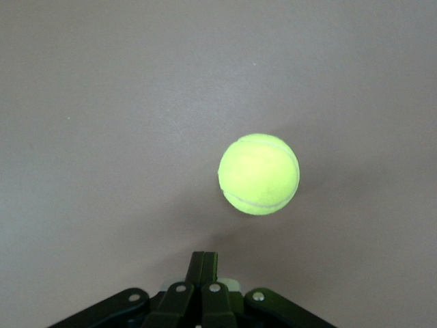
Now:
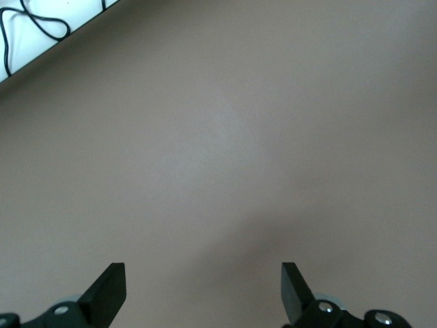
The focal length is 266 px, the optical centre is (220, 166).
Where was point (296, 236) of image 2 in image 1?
[369, 206]
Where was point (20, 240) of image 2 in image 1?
out of view
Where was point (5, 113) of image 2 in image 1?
out of view
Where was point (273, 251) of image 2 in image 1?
[319, 222]
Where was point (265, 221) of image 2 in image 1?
[321, 164]
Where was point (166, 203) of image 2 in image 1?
[141, 87]
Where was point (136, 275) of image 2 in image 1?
[59, 208]
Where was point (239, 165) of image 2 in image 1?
[297, 44]
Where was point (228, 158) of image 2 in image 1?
[279, 27]
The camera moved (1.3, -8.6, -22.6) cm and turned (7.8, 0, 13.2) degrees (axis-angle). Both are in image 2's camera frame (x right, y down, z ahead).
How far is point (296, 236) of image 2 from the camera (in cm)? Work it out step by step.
In image 1: (369, 206)
Lens distortion: small
Without the rotation = (369, 206) rotated by (-7.8, 0, -13.2) degrees = (382, 207)
Disparity in x = 382 - 296 = 86 px
Pixels from centre = 382 - 220 = 162 px
Depth = (focal length · move right - pixels from centre · move ahead) / disparity = (266 · 1.3 - 162 · (-22.6)) / 86 = (345.8 - (-3661.2)) / 86 = 4007 / 86 = 46.6 cm
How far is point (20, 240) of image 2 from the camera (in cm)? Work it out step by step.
In image 1: out of view, so can't triangulate
Estimated depth ≈ 47.7 cm
